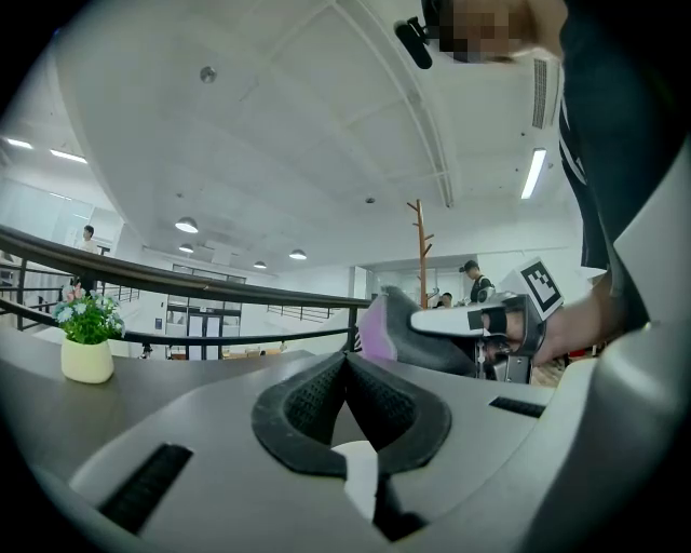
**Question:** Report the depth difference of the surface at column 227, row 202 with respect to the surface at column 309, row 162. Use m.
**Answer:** 0.94 metres

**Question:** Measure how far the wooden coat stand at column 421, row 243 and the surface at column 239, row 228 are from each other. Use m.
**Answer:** 6.23 metres

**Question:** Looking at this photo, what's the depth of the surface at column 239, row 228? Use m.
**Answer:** 5.22 metres

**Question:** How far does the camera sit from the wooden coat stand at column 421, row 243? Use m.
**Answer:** 1.00 metres

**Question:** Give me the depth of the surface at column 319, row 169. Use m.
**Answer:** 3.10 metres

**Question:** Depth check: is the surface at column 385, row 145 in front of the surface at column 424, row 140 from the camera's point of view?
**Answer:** no

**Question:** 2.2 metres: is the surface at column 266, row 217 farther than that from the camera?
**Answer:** yes

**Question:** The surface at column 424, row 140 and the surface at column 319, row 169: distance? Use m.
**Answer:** 2.12 metres

